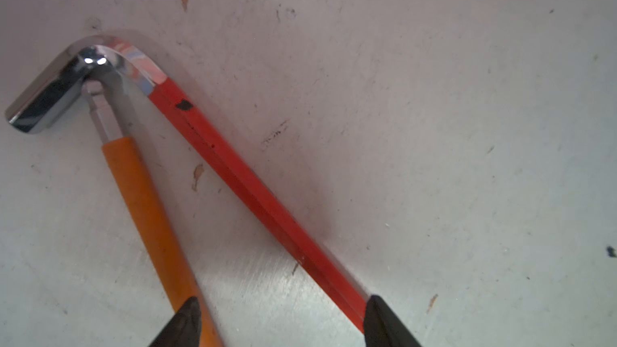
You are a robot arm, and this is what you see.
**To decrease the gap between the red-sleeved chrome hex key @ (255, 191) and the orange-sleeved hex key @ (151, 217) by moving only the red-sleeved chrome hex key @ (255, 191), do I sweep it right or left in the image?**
Left

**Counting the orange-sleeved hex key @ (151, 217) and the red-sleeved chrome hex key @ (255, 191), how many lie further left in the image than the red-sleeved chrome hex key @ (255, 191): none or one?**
One

